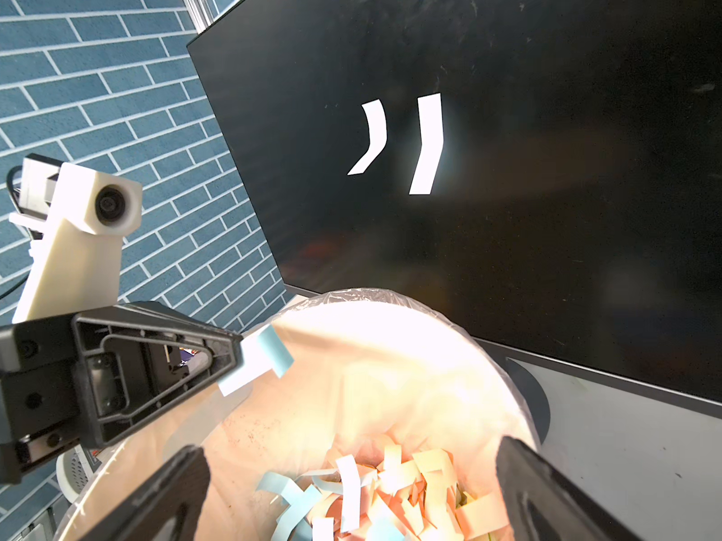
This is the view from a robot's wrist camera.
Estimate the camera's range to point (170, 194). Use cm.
69.0
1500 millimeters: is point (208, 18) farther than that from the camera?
Nope
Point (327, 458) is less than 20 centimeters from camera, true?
Nope
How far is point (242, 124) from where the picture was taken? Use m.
0.400
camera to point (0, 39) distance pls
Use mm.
469
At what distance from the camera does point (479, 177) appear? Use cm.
26.6
